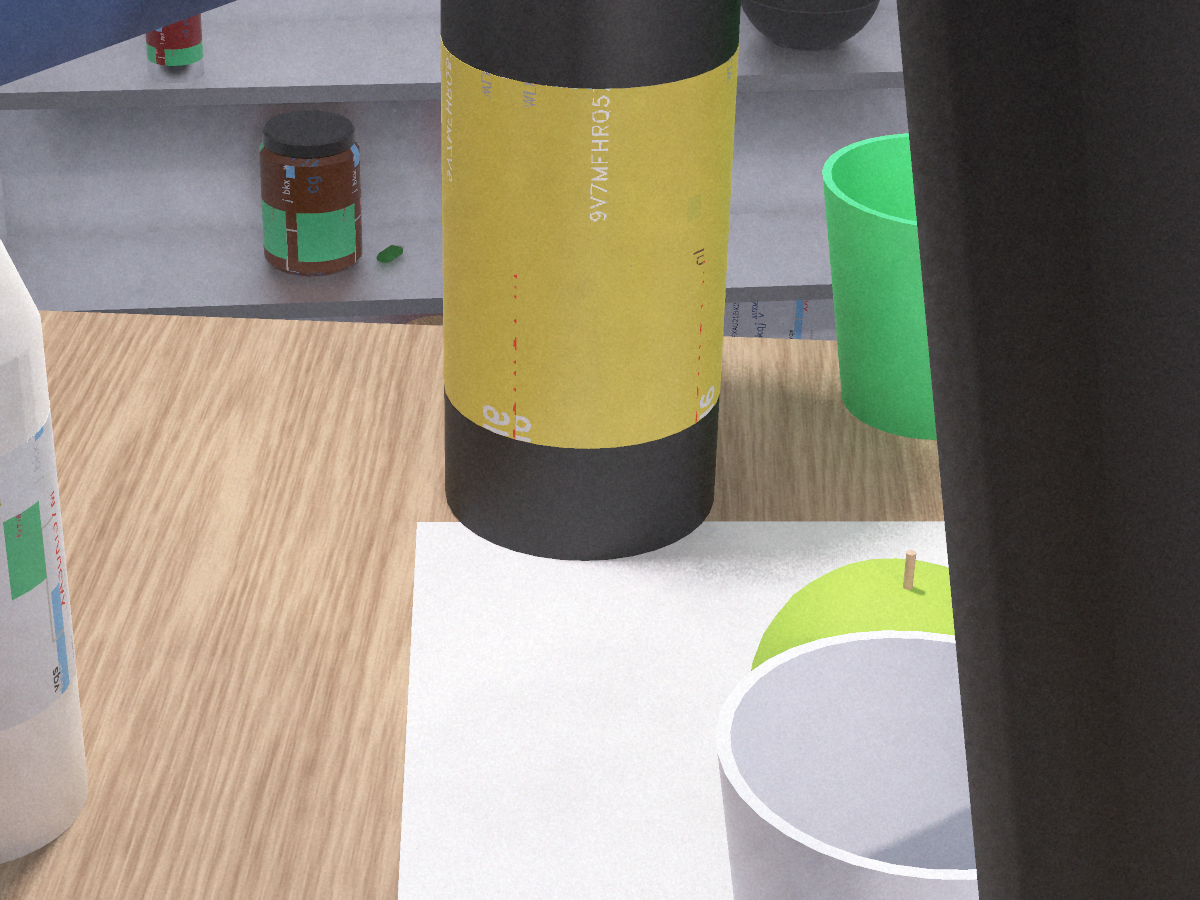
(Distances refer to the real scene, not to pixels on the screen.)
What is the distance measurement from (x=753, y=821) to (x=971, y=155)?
26.5cm

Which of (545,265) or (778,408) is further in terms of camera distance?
(778,408)

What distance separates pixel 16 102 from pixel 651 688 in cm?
139.9

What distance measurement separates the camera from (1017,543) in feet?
0.82

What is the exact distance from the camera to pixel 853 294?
31.34 inches

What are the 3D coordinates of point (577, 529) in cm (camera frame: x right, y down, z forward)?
(-0.7, 2.5, 73.3)

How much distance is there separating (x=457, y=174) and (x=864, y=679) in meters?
0.23

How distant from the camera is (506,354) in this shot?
2.331ft

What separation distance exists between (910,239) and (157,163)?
1485 mm

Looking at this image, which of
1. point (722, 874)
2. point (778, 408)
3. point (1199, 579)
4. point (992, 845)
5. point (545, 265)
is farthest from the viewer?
point (778, 408)

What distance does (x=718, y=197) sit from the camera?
0.70m

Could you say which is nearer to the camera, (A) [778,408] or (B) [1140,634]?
(B) [1140,634]

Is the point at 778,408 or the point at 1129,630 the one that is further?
the point at 778,408

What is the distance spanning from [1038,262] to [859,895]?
257 mm

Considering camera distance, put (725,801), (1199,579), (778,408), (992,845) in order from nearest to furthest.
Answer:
(1199,579) < (992,845) < (725,801) < (778,408)

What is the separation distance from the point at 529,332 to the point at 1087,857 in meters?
0.46

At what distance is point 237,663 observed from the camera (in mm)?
686

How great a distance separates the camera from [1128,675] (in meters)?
0.24

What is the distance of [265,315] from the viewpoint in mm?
2062

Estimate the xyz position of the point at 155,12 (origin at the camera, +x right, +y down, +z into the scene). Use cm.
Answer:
(-6.3, -6.2, 33.8)

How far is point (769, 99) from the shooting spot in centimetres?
220.0

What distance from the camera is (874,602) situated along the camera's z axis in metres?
0.59

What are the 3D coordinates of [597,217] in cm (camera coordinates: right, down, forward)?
(-0.1, -6.7, 68.2)
